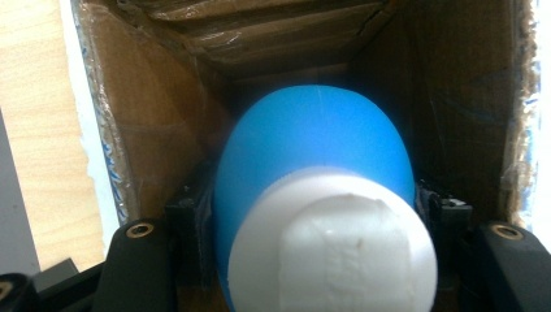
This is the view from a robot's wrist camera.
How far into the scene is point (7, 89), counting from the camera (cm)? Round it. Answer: Approximately 26cm
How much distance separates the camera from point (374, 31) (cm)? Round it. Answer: Approximately 14cm
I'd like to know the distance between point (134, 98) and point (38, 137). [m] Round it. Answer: Approximately 0.26m
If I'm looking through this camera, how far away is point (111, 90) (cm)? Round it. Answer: Approximately 7cm
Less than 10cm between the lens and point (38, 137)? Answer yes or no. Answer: No
